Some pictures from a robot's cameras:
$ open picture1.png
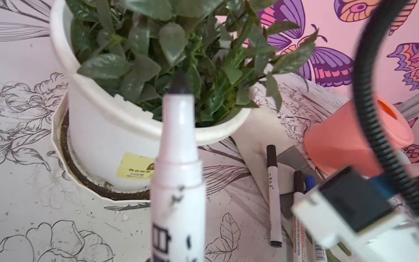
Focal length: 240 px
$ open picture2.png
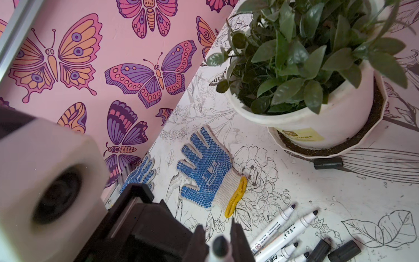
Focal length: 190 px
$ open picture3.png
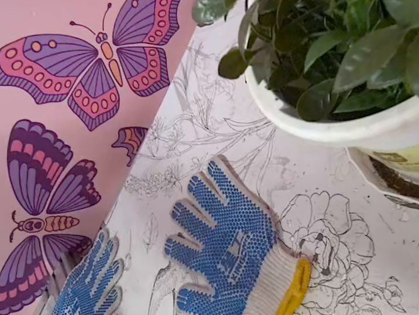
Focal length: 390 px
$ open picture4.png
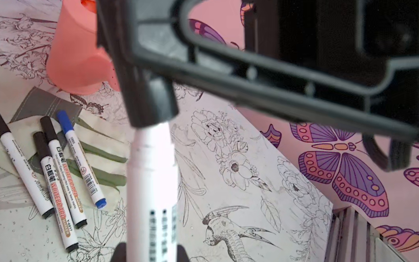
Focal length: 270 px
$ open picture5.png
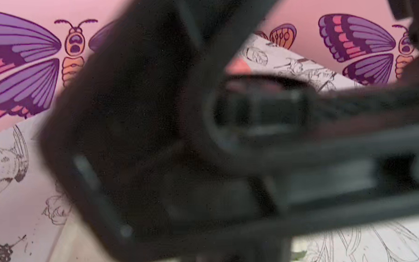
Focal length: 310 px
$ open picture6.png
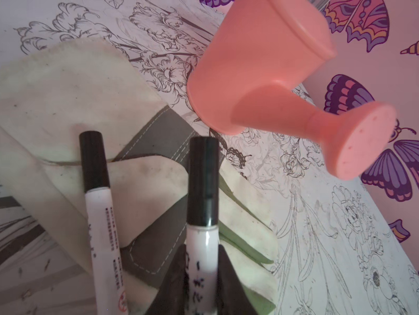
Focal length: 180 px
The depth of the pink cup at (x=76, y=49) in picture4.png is 34 cm.
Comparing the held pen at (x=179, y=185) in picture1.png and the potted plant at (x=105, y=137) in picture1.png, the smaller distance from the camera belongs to the held pen.
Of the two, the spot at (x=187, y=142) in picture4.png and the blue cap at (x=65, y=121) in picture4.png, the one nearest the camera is the blue cap at (x=65, y=121) in picture4.png.
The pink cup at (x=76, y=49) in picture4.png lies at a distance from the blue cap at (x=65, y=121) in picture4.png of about 10 cm.
